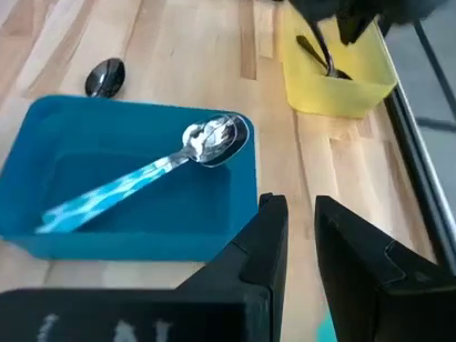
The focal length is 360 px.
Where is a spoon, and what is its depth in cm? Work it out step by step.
Pixel: (215, 137)
Endpoints: (42, 217), (248, 125)
Size in the image = √((248 - 42)² + (217 - 125)²) = 226 px
Actual size ≈ 18.5 cm
Depth = focal length × actual size / size in the image = 360 × 18.5 / 226 = 29.5 cm
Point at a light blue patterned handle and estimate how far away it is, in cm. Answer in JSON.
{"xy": [62, 220], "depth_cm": 28.3}
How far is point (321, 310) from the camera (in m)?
0.32
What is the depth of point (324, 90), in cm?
42.6
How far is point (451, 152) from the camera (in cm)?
177.5
